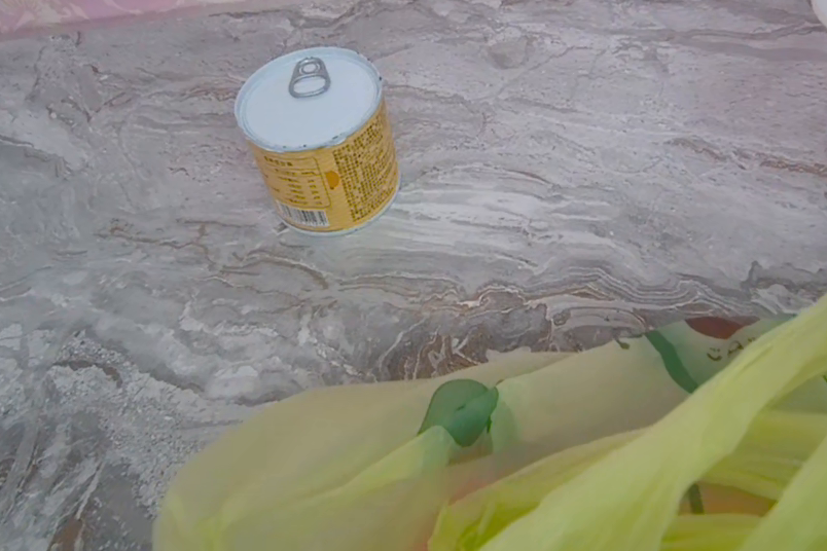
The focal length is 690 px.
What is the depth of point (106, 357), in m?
0.337
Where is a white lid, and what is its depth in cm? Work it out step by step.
Pixel: (308, 99)
Endpoints: (235, 108), (380, 88)
Size in the image = √((380 - 235)² + (108 - 88)²) = 146 px
Real size ≈ 7.4 cm
Distance from the camera = focal length · real size / size in the image = 690 · 7.4 / 146 = 35.0 cm
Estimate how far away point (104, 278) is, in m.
0.368
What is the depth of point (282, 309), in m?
0.348
